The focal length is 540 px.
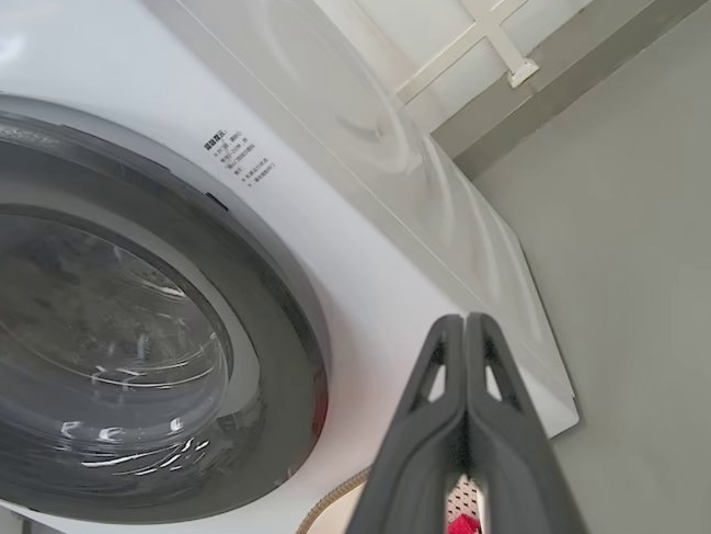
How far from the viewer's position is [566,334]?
710 mm

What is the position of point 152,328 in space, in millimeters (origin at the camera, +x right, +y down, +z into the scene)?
(-205, 64, 589)

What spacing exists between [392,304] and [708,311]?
37.8 cm

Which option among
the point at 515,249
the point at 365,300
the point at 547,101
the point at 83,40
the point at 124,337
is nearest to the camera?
the point at 83,40

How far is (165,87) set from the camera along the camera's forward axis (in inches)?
15.83

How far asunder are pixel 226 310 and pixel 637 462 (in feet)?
1.424

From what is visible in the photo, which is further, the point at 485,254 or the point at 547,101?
the point at 547,101

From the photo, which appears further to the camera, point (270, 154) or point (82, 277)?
point (82, 277)

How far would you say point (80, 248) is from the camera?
0.524 m

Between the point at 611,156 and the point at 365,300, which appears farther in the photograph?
the point at 611,156

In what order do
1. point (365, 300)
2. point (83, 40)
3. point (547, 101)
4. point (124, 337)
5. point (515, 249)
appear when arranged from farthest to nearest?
1. point (547, 101)
2. point (515, 249)
3. point (124, 337)
4. point (365, 300)
5. point (83, 40)

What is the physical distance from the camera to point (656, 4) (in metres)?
1.023

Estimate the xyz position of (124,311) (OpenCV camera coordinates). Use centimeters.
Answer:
(-22.8, 4.6, 57.7)

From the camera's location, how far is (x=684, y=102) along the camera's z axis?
85.0cm

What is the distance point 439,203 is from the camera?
65.8 centimetres

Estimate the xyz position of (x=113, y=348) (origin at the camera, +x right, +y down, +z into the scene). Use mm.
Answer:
(-251, 86, 606)

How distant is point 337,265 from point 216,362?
19.2cm

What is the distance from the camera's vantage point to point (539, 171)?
1.063 metres

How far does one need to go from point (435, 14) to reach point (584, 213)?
706 mm

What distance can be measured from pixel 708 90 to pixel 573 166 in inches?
10.18

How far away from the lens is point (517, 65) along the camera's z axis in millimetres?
1230

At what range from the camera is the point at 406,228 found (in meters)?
0.504

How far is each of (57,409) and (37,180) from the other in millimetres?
322
